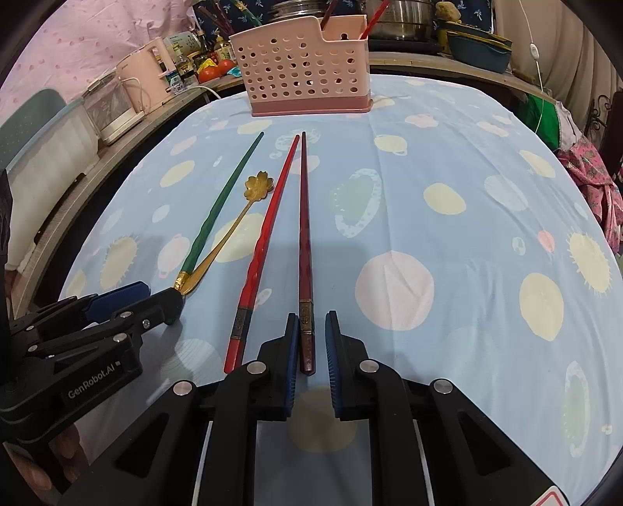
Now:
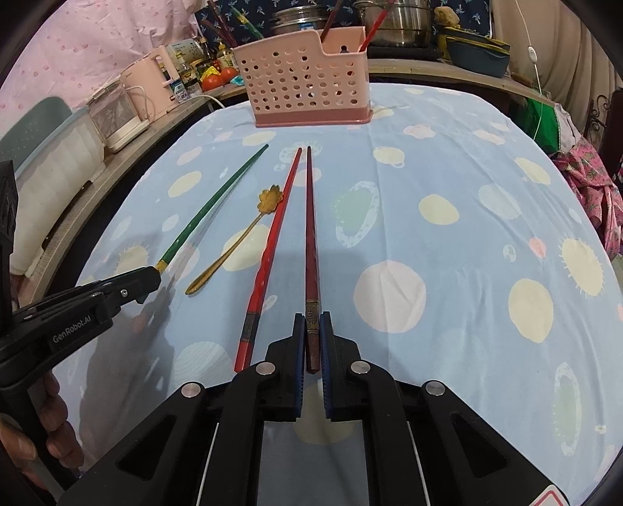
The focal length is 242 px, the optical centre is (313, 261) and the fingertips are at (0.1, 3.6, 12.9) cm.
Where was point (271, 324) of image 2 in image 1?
[264, 319]
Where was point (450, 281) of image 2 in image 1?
[459, 275]
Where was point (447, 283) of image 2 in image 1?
[455, 276]
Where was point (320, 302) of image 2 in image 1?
[313, 301]
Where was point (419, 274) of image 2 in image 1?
[426, 267]
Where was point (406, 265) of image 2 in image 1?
[412, 256]
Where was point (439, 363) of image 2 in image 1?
[448, 361]
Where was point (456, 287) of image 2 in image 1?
[466, 280]
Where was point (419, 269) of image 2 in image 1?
[426, 261]
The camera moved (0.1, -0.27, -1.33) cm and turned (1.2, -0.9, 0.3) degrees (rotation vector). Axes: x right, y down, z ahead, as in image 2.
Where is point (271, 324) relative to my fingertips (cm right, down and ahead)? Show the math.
In image 1: (264, 319)
Lens distortion: small
With the camera's turn undone = (264, 319) rotated by (-1.2, 0.9, -0.3) degrees = (268, 324)
Parallax in x = 268 - 271 = -3 px, too small to triangulate
Estimated depth ≈ 14.5 cm
Right of the camera ≈ -2.6 cm
Down from the camera ≈ 3.9 cm
From the fingertips = (right, down, depth) - fingertips = (-2.6, 3.9, 14.5) - (0.1, 3.6, 12.9) = (-2.7, 0.3, 1.6) cm
Between the fingers? maybe
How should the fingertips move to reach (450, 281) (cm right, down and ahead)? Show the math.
In image 1: (459, 275)
Lens distortion: too large to triangulate
Estimated depth ≈ 13.7 cm
Right of the camera ≈ 8.8 cm
Down from the camera ≈ 1.3 cm
From the fingertips = (right, down, depth) - fingertips = (8.8, 1.3, 13.7) - (0.1, 3.6, 12.9) = (8.7, -2.3, 0.8) cm
Between the fingers? no
